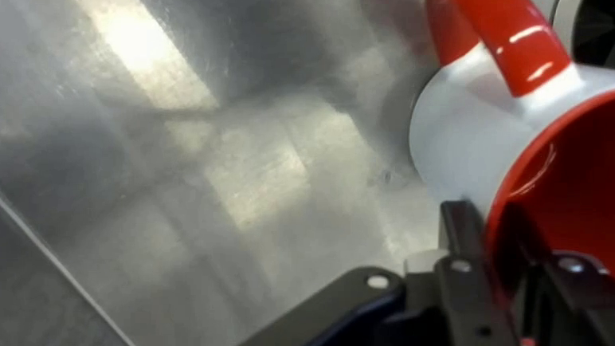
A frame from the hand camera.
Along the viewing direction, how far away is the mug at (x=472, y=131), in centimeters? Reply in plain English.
The depth of the mug at (x=472, y=131) is 17.5 centimetres.
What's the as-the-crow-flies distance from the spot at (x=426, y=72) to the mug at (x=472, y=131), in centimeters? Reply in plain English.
The Euclidean distance from the spot at (x=426, y=72) to the mug at (x=472, y=131) measures 8.5 centimetres.
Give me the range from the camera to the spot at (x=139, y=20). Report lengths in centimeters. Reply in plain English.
The distance between the lens and the spot at (x=139, y=20) is 23.3 centimetres.
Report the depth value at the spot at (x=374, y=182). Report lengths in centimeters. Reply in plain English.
From where the picture was taken, the spot at (x=374, y=182) is about 27.1 centimetres away.
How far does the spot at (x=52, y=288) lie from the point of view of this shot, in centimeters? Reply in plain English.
The camera sees the spot at (x=52, y=288) at a depth of 26.7 centimetres.
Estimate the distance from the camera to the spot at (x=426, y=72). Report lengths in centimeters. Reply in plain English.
The depth of the spot at (x=426, y=72) is 25.4 centimetres.
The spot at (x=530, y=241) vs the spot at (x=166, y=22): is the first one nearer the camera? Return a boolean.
true
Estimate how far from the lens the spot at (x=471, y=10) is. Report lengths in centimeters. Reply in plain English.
The camera is separated from the spot at (x=471, y=10) by 15.4 centimetres.
